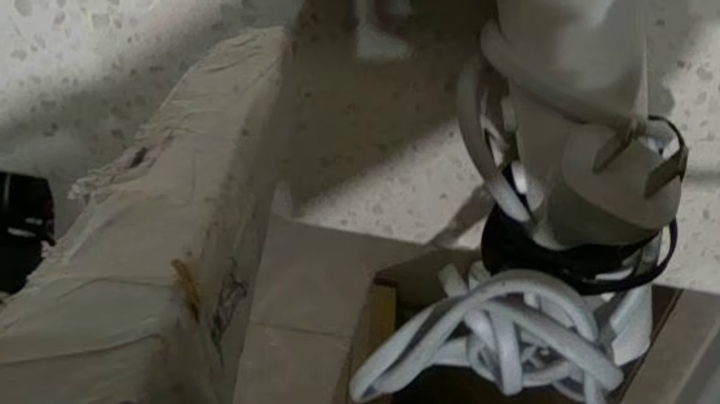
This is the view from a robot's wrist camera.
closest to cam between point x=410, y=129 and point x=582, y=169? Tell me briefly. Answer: Point x=582, y=169, it seems.
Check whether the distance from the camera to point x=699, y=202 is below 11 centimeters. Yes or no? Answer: No.
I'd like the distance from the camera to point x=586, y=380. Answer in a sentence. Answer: Point x=586, y=380 sits about 21.4 centimeters away.
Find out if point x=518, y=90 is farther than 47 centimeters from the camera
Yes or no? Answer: No.
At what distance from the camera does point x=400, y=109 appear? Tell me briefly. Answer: Close to 23.8 centimeters.
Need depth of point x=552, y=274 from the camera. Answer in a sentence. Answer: Its depth is about 21.1 centimeters.
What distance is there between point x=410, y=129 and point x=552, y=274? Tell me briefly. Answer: About 6.1 centimeters.
